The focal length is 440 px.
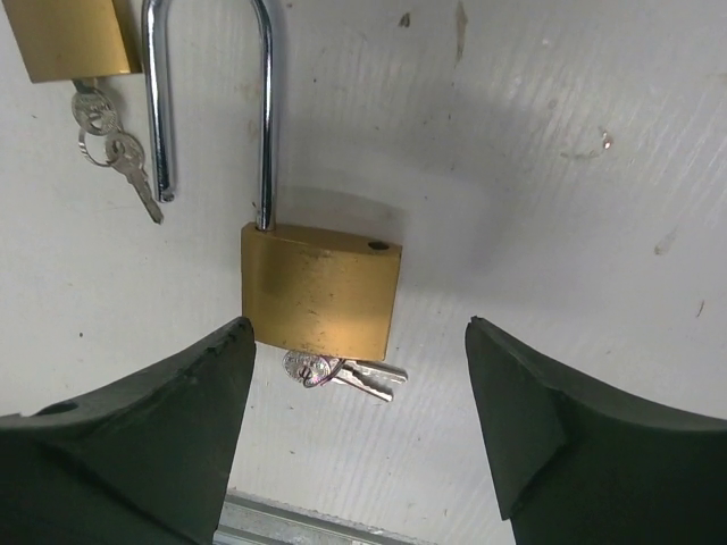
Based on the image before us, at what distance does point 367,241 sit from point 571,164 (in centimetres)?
7.1

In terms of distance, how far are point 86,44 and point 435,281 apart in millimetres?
136

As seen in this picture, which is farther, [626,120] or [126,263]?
[126,263]

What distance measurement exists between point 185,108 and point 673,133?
0.156 metres

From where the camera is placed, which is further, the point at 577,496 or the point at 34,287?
the point at 34,287

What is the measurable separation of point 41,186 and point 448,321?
0.166 m

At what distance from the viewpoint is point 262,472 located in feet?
0.743

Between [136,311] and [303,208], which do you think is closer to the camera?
[303,208]

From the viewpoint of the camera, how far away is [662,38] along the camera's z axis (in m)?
0.123

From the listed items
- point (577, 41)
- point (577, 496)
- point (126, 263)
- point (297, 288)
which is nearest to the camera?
point (577, 496)

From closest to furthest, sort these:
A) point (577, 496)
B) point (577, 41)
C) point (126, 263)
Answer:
point (577, 496)
point (577, 41)
point (126, 263)

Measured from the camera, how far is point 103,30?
0.428 ft

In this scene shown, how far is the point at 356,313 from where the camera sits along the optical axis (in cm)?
15.7

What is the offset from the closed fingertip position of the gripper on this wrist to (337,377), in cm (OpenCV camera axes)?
(-1.0, 2.6, 4.2)

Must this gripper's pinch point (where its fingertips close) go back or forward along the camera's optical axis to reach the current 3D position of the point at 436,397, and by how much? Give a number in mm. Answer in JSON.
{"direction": "forward", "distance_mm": 41}

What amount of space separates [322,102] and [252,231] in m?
0.049

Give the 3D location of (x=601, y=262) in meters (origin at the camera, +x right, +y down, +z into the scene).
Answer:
(0.083, -0.004, 0.154)

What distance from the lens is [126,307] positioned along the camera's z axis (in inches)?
7.50

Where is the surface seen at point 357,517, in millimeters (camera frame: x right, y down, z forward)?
(-4, 128, 232)

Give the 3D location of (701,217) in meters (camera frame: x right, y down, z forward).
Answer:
(0.110, -0.019, 0.142)

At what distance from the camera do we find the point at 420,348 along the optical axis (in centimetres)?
17.9

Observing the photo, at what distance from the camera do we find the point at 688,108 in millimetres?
129

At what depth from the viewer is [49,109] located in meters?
0.155

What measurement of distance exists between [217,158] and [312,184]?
1.38 inches

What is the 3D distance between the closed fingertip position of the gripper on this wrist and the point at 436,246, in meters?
0.040

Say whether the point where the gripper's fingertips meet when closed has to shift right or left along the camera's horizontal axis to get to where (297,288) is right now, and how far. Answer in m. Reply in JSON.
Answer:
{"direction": "left", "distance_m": 0.023}

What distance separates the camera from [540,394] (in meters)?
0.089
